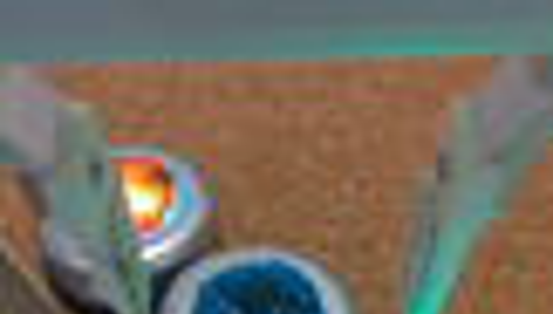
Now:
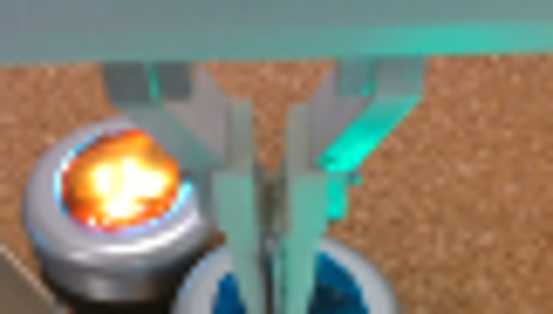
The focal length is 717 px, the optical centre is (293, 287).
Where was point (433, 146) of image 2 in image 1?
[400, 178]
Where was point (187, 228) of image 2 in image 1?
[176, 242]
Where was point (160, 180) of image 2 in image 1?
[153, 200]
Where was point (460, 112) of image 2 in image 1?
[426, 149]
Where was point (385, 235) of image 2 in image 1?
[353, 254]
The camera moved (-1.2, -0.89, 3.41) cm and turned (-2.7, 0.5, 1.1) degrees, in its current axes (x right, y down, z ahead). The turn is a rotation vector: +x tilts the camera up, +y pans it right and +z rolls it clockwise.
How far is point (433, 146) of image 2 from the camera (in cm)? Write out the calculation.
In image 1: (400, 178)
Lens distortion: small
Corrected for the turn = (400, 178) rotated by (2.7, -0.5, -1.1) degrees = (392, 141)
Parallax in x = 392 - 433 = -41 px
Pixels from centre = 392 - 293 = 99 px
Depth = (focal length × move right - pixels from centre × move ahead) / parallax = (717 × (-1.2) - 99 × 3.41) / (-41) = (-860.4 - 337.59) / (-41) = -1197.99 / (-41) = 29.2 cm
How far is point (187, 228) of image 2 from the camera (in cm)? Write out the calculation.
In image 1: (176, 242)
Lens distortion: small
Corrected for the turn = (176, 242) rotated by (2.7, -0.5, -1.1) degrees = (168, 210)
Parallax in x = 168 - 187 = -19 px
Pixels from centre = 168 - 293 = -125 px
Depth = (focal length × move right - pixels from centre × move ahead) / parallax = (717 × (-1.2) - (-125) × 3.41) / (-19) = (-860.4 - (-426.25)) / (-19) = -434.15 / (-19) = 22.8 cm
